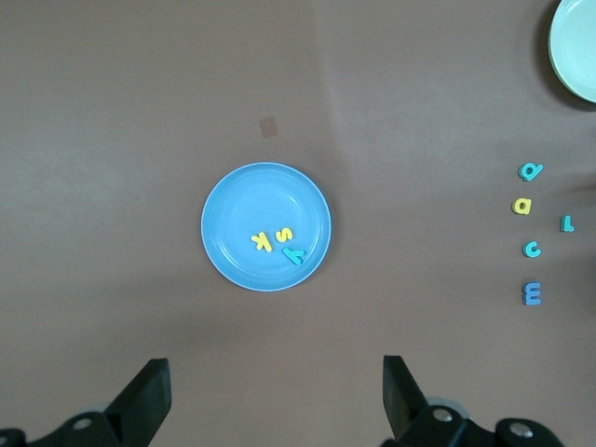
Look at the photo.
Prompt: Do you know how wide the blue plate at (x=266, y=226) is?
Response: My estimate is 7.8 inches.

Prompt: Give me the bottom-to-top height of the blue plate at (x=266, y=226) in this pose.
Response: Its top is 0.7 inches up.

